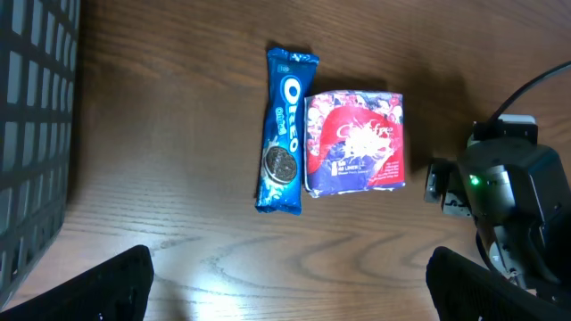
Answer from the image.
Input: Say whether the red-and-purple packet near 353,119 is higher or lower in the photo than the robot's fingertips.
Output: higher
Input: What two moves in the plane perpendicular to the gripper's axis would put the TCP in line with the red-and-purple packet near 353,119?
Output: 7.7 cm to the right, then 3.2 cm down
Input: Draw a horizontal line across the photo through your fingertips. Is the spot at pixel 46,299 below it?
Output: yes
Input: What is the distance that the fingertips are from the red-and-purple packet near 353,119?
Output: 26.7 cm
